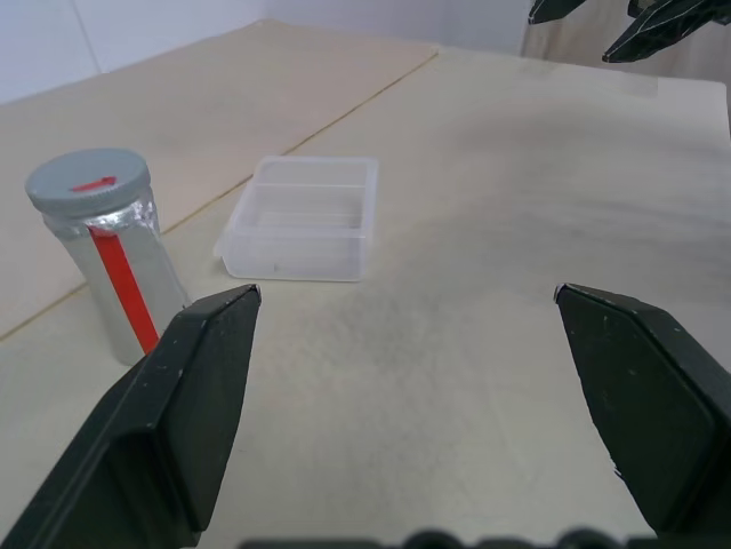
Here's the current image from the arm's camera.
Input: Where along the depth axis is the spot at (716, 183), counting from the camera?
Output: 37.7 cm.
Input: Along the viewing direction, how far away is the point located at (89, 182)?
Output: 19.6 cm from the camera.
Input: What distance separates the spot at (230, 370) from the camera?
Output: The spot at (230, 370) sits about 8.1 cm away.
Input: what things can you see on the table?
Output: a capped jar and a clear plastic box
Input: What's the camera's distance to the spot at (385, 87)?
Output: Depth: 58.1 cm.
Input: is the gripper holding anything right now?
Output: no, its jaws are open with nothing between them.
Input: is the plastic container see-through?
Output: yes, it's a clear, slightly frosted plastic.
